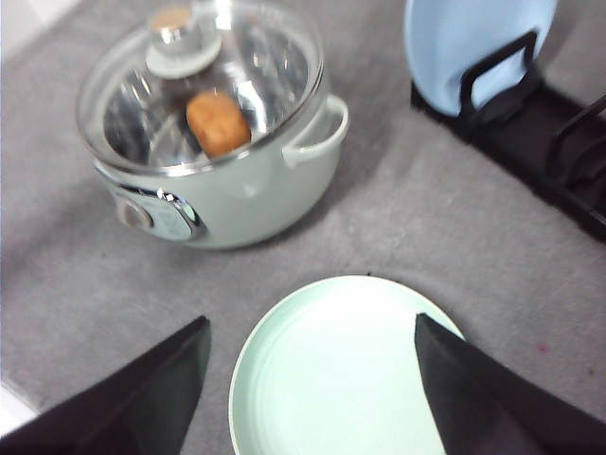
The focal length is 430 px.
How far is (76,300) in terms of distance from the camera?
1.507 ft

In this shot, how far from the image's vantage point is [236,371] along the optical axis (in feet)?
1.19

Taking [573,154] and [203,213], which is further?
[573,154]

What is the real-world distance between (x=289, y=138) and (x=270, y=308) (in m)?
0.16

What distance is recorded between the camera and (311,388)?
14.21 inches

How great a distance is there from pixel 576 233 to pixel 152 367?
0.43 metres

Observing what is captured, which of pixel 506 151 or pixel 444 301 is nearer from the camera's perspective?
pixel 444 301

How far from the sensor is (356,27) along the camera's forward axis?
644 mm

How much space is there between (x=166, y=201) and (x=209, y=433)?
199mm

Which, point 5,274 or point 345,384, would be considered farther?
point 5,274

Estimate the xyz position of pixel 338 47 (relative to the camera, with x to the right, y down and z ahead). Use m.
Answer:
(0.040, -0.259, 0.625)

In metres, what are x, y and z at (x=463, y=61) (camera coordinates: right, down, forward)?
(0.169, -0.183, 0.479)

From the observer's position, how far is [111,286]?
1.515ft

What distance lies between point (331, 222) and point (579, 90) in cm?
33.2

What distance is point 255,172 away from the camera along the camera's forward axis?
36.3 cm

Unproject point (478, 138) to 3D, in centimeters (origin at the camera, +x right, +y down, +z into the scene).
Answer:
(18.4, -9.6, 47.2)

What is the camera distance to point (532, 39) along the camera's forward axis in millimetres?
460

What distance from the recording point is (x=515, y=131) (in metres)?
0.47

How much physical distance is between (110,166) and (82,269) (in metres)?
0.17

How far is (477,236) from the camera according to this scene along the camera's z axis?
1.383 feet

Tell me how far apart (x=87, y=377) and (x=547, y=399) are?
1.425ft

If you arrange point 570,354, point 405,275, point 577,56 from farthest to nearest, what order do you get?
point 577,56 > point 405,275 > point 570,354

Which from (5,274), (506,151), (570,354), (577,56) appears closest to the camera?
(570,354)
